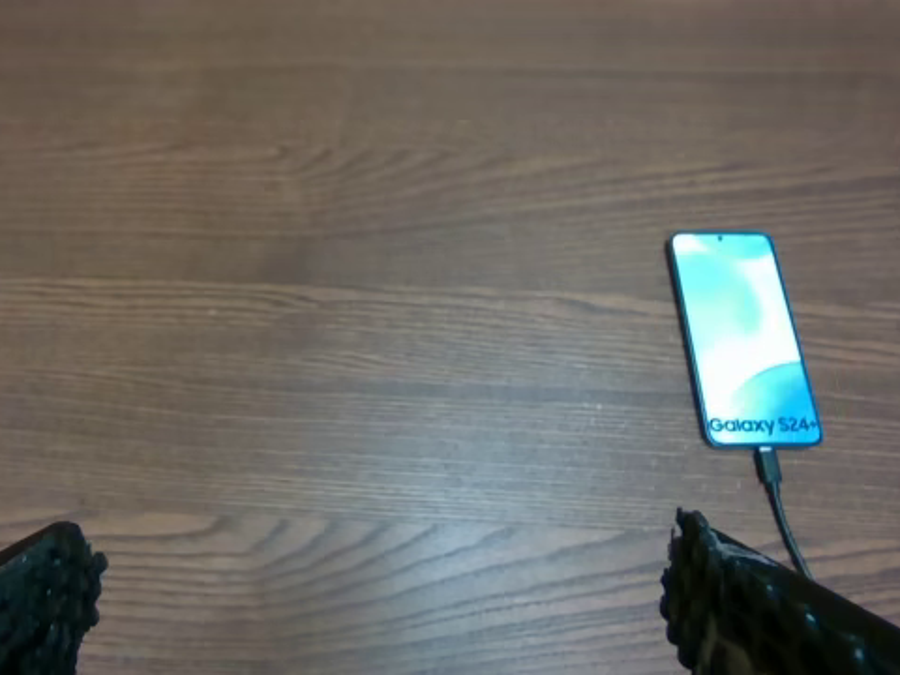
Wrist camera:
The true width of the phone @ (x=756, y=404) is 8 cm.
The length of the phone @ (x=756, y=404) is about 15 cm.
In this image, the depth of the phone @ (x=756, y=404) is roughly 40 cm.
